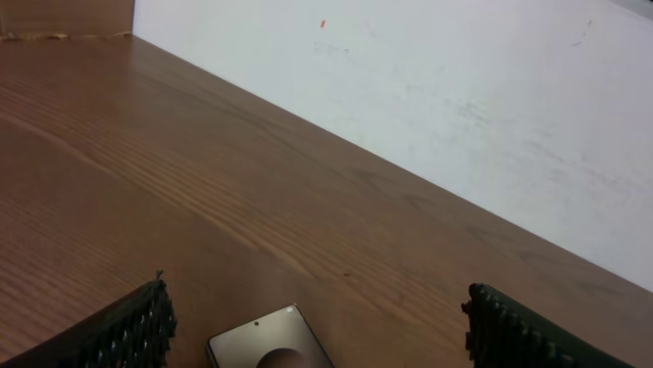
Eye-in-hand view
point column 441, row 268/point column 461, row 81 farther from lens: point column 461, row 81
more remote of point column 251, row 200 and point column 598, row 267: point column 598, row 267
point column 146, row 149 vs point column 568, row 209 closest: point column 146, row 149
camera depth of point column 410, row 208: 51.3 cm
dist point column 251, row 200 to point column 146, row 149: 13.4 cm
